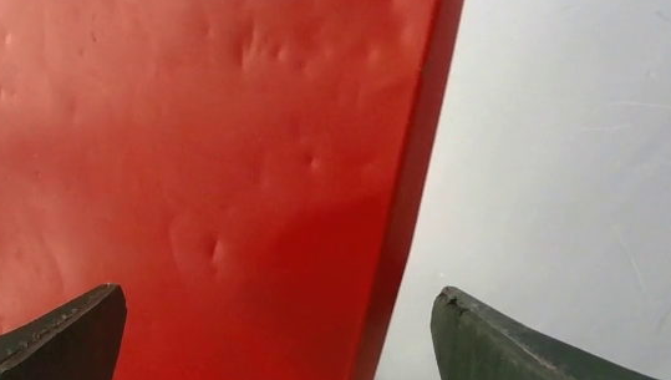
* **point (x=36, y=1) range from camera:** 17.4 centimeters.
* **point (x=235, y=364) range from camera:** 17.0 centimeters.
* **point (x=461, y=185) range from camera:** 63.8 centimeters.
